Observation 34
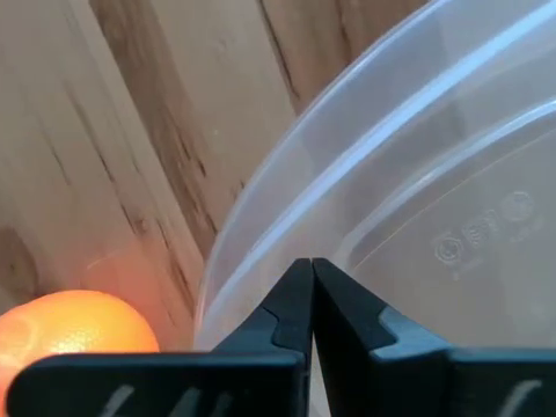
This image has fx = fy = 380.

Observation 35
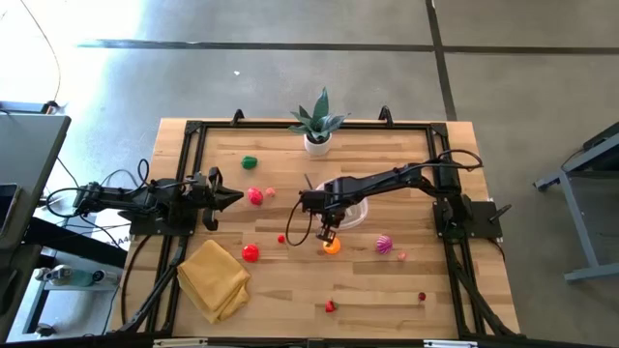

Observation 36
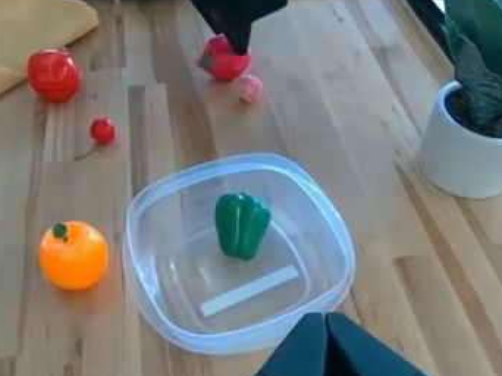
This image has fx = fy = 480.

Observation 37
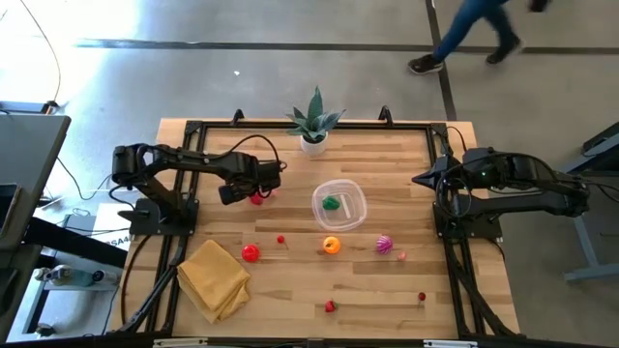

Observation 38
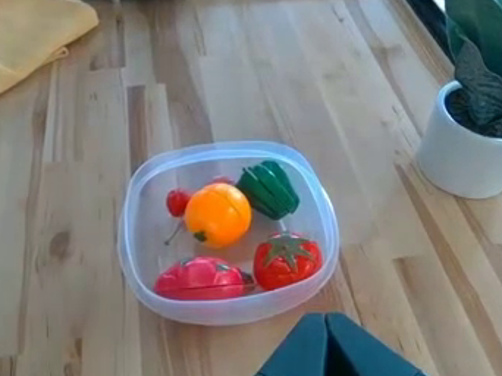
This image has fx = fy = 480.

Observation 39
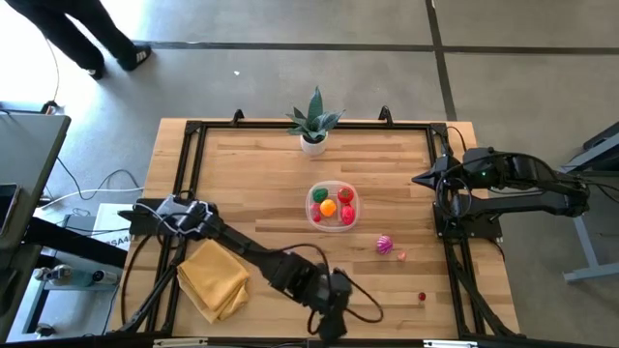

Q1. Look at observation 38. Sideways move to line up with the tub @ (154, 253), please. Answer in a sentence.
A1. Lining my fingers up with the tub @ (154, 253) takes a sideways move of 123 millimetres left.

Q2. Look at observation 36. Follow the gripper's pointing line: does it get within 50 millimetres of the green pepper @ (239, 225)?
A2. nope

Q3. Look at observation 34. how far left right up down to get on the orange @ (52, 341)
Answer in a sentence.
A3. The lateral and vertical move bringing the gripper in line with the orange @ (52, 341) is 67 millimetres left and 8 millimetres down.

